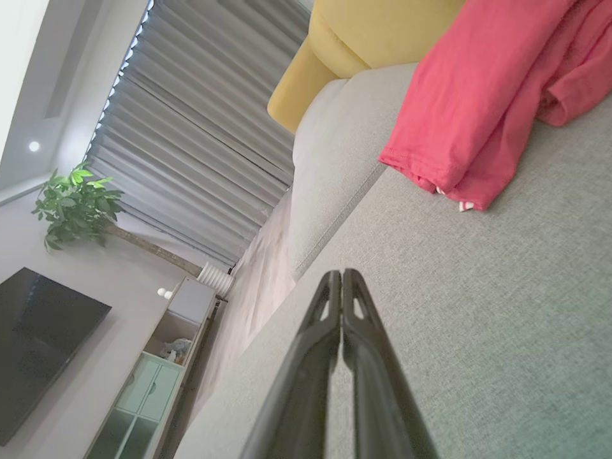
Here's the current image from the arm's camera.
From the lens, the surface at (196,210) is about thirteen feet away.
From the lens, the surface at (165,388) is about seven feet away.
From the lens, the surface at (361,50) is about four feet away.
